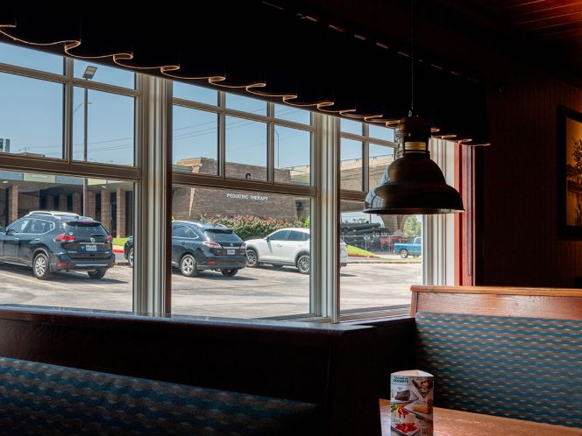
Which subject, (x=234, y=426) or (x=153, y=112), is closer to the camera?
(x=234, y=426)

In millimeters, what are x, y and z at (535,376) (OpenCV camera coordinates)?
(879, 574, 2388)

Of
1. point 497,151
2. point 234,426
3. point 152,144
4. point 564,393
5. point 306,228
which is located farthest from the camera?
point 497,151

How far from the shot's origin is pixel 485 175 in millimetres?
4078

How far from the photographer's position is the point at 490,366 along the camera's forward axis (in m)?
2.53

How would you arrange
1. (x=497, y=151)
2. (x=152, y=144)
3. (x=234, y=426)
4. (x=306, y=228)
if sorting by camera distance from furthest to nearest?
1. (x=497, y=151)
2. (x=306, y=228)
3. (x=152, y=144)
4. (x=234, y=426)

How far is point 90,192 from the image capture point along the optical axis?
8.96 feet

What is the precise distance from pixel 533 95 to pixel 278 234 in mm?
2243

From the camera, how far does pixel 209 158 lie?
3098mm

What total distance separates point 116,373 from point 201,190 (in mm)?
1732

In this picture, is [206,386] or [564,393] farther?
[564,393]

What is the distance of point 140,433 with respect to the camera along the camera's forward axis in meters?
1.25

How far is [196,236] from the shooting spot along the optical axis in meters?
3.05

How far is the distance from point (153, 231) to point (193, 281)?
301 mm

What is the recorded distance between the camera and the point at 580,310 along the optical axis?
92.3 inches

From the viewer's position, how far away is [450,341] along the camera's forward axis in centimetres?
271

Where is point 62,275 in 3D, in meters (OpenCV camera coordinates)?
(-0.85, 0.22, 2.67)

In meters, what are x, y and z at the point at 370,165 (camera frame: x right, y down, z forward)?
(0.44, -0.29, 3.80)

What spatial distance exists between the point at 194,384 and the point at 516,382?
5.16 feet

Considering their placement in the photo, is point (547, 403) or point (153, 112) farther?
point (153, 112)

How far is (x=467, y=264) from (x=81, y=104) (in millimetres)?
2321

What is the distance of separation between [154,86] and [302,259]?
114cm

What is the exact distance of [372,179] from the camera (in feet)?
12.5
